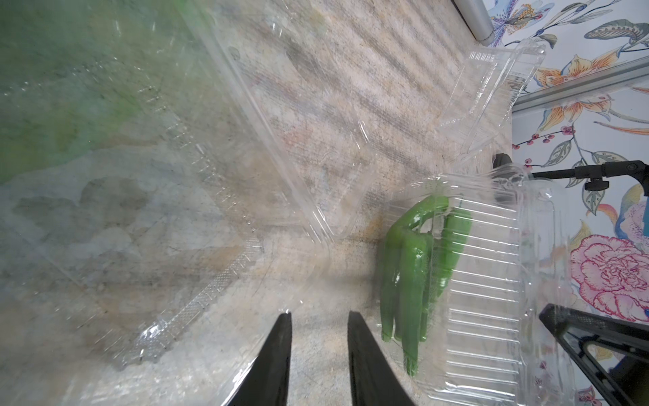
How far forward must the end effector still travel before its fingertips come level with the container located at x=163, y=226 (centimetres)? Just the number. Answer: 5.1
Say whether the container located at x=163, y=226 is left of the gripper. Answer: yep
Give the vertical distance between the gripper's pointing direction and the container located at x=163, y=226 in the hand-mounted camera view. Give it in centimetres. Just the number. Positive means up. Answer: 1.3
